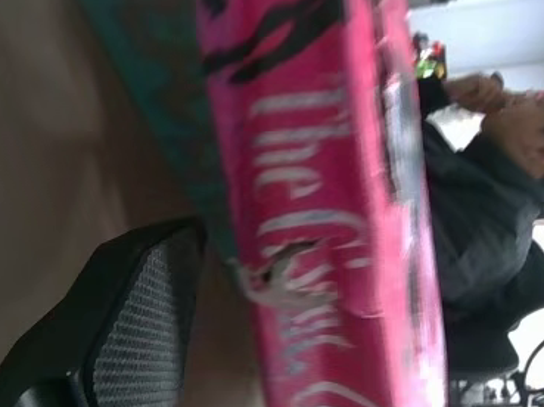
how far away is pixel (274, 204) from the camera in this shot Approximately 83 millimeters.
Next, the distance between pixel (305, 27) and the person at (515, 186). I'd say 916 millimeters.
The person at (515, 186) and the book at (322, 186): which is further from the camera? the person
